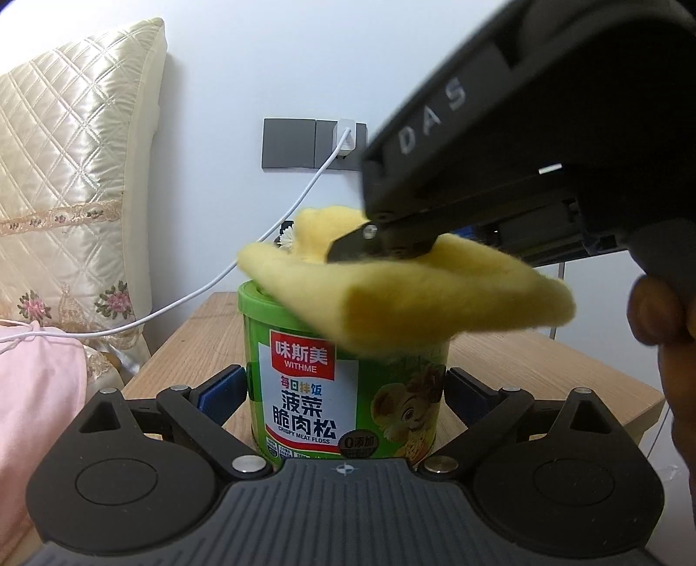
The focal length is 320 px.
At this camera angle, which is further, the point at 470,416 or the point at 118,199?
the point at 118,199

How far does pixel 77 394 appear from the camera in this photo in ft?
0.771

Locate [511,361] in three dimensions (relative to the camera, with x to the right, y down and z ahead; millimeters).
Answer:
(147, 62, 263)

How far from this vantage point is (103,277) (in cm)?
36.0

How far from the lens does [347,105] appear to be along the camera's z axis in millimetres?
509

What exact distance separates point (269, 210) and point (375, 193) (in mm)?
471

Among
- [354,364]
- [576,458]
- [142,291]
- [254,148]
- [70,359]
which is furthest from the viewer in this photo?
[254,148]

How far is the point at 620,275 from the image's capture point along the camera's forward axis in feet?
1.560

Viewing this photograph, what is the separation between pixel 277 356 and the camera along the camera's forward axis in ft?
0.353

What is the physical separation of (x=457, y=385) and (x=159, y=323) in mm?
531

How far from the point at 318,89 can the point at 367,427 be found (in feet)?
1.827

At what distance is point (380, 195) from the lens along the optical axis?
0.260 ft

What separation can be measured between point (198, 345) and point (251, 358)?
19.3 centimetres

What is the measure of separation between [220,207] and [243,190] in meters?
0.046

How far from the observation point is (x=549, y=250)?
11.5cm

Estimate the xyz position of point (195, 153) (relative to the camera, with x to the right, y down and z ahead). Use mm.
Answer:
(-253, -231, 469)

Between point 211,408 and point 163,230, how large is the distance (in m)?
0.481

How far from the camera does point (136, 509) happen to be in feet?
0.129

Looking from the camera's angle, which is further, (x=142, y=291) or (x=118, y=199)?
(x=142, y=291)

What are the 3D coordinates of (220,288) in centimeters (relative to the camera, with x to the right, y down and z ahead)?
(-21.1, -0.5, 51.8)

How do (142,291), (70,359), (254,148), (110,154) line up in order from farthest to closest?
(254,148)
(142,291)
(110,154)
(70,359)

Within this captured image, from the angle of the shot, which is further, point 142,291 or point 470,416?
point 142,291

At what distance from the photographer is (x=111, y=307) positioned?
0.373m
